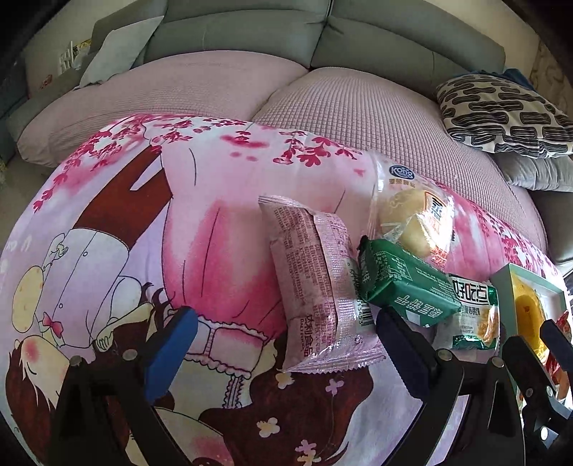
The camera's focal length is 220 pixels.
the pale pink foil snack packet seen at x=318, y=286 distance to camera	10.5 cm.
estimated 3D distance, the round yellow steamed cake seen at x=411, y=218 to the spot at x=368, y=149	16.0 cm.
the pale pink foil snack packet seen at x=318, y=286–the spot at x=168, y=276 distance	8.9 cm.
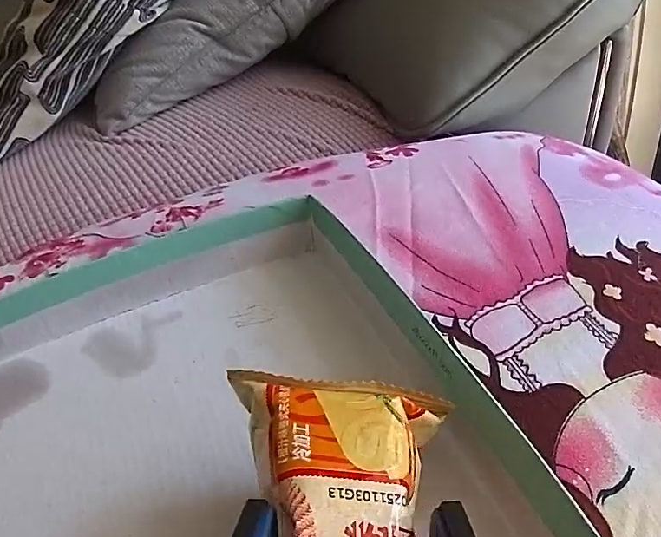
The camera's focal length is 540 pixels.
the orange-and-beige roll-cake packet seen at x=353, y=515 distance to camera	10.6 cm.
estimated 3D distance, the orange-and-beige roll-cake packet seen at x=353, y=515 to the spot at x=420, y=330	9.3 cm.
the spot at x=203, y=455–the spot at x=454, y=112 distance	32.3 cm.
